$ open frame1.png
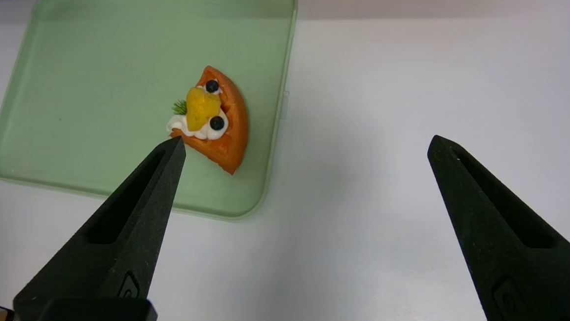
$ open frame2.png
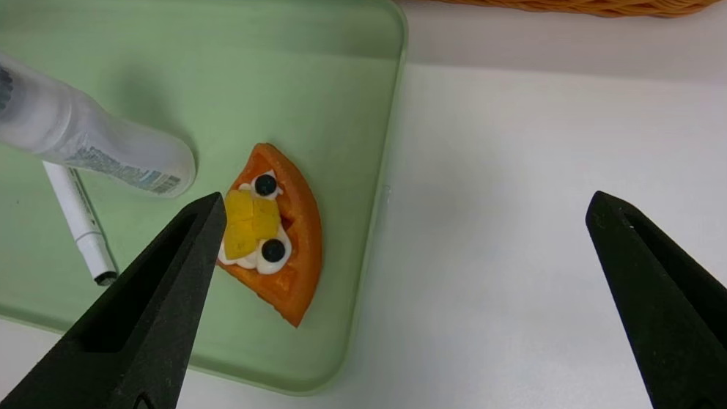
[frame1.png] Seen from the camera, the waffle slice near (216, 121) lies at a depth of 0.29 meters.
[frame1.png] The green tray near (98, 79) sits 0.40 meters from the camera.
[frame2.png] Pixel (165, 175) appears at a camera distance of 0.31 meters.
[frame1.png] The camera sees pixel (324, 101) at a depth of 0.33 meters.
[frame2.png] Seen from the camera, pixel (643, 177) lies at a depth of 0.28 meters.
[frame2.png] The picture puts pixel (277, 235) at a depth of 0.27 meters.
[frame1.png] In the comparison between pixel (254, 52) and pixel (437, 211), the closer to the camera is pixel (437, 211).
